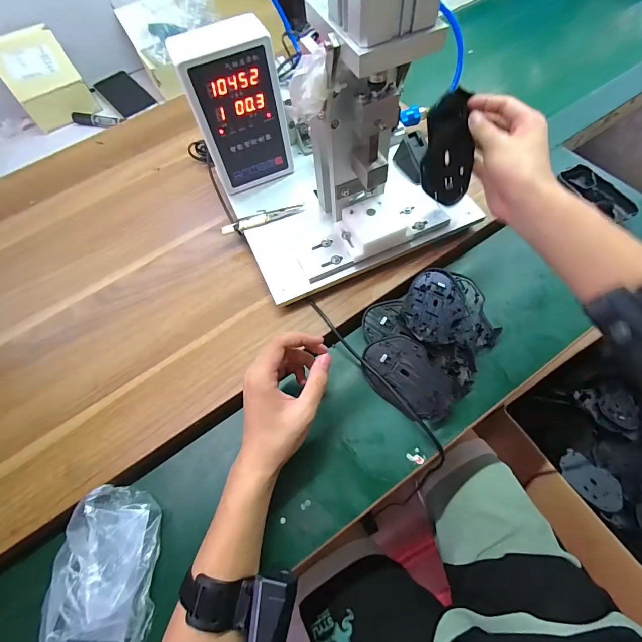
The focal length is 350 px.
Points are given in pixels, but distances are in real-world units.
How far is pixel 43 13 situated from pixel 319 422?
153.8cm

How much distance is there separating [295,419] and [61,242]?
463 mm

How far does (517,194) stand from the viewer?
33.2cm

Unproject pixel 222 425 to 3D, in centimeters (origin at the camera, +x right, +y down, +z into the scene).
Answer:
(-11.7, 12.3, 41.0)

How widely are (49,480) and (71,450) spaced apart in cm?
3.3

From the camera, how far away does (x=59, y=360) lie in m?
0.43

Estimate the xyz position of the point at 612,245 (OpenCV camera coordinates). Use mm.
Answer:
(249, -65, 297)

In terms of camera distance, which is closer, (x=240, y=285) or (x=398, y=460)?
(x=398, y=460)

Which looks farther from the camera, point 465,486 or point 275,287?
point 465,486

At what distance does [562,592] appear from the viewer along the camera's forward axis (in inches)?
17.45

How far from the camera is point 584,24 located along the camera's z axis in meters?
0.98

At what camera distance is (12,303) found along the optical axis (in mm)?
488

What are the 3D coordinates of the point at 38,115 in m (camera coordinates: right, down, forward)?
(-0.575, -0.418, 0.706)

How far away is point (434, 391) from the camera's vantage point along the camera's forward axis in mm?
401

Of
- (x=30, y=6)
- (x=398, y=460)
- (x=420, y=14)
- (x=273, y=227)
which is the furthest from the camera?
(x=30, y=6)

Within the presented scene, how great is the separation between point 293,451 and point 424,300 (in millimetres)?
249

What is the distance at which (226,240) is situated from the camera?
524 millimetres

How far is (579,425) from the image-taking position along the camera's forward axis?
29.22 inches

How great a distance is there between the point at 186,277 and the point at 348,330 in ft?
0.77

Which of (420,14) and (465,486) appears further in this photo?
(465,486)

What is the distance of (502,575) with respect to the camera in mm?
466

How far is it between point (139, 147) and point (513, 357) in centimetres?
76.1

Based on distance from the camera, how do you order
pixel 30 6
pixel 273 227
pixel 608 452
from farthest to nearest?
pixel 30 6
pixel 608 452
pixel 273 227
